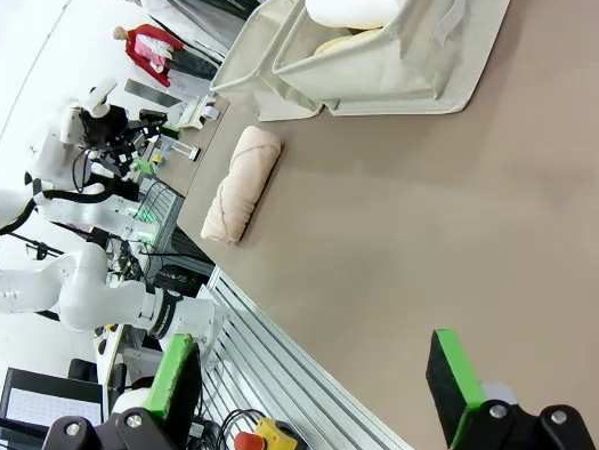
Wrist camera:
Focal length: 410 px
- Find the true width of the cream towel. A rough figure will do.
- 7 cm
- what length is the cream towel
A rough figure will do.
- 21 cm
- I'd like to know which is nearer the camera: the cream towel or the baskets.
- The baskets
